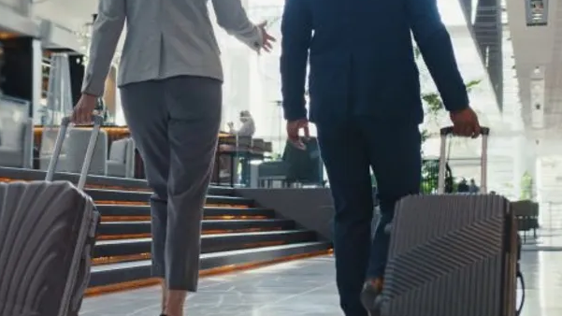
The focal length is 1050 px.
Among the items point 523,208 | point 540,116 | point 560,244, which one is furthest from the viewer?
point 540,116

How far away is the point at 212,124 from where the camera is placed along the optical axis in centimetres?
311

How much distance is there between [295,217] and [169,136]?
10.00 metres

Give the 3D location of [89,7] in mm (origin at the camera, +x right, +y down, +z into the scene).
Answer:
(-4126, -3256, 22280)

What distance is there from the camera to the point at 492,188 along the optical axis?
32.1 metres

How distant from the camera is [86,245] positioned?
275cm

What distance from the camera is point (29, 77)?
61.1ft

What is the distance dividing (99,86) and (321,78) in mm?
657

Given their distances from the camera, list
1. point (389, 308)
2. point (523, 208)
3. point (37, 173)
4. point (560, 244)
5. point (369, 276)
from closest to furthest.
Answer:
point (389, 308)
point (369, 276)
point (37, 173)
point (523, 208)
point (560, 244)

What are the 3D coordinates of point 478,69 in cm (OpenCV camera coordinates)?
(438, -198, 2384)

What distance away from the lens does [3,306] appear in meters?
2.59

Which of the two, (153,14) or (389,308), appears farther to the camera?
(153,14)

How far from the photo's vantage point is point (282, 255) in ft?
34.1

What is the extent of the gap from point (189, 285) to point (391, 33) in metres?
0.93

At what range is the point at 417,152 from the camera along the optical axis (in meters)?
2.97

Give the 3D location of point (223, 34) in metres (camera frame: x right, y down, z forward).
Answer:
(-1.35, -2.89, 24.34)

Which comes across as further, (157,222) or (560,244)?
(560,244)

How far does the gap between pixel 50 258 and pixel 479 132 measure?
1193mm

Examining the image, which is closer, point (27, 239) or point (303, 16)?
point (27, 239)

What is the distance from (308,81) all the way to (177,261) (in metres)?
0.67

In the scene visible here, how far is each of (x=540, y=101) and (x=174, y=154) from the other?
17978 millimetres

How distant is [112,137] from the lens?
1502 centimetres

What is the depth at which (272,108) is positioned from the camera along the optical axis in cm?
2514
